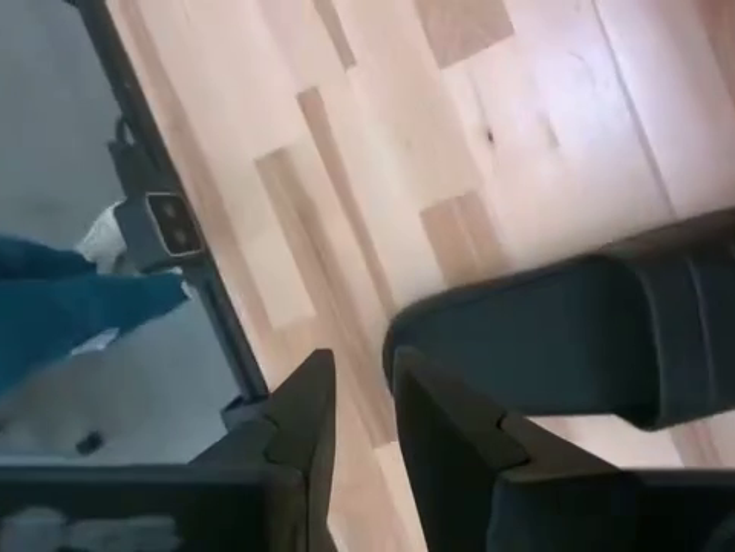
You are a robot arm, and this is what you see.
how far in front of the tool tip is the slide at (623, 321), along the approach
A) 0.084 m B) 0.141 m
B)
Need the left-right offset of the slide at (623, 321) wrt the fingertips.
A) left by 0.150 m B) right by 0.150 m
B)
